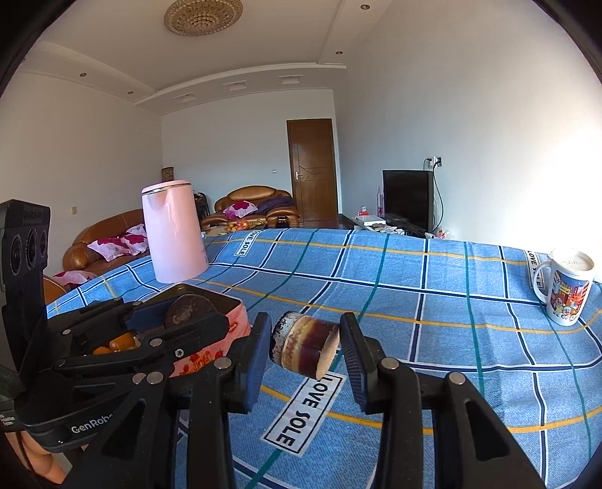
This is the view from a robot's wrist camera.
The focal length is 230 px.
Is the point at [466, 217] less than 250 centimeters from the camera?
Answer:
yes
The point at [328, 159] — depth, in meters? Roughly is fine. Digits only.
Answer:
4.22
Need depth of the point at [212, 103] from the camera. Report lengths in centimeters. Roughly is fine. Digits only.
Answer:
349
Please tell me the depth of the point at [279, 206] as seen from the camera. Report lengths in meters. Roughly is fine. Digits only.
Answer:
3.58
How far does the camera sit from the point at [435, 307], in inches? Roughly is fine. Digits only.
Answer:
11
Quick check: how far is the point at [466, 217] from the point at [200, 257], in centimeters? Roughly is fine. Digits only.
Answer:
150
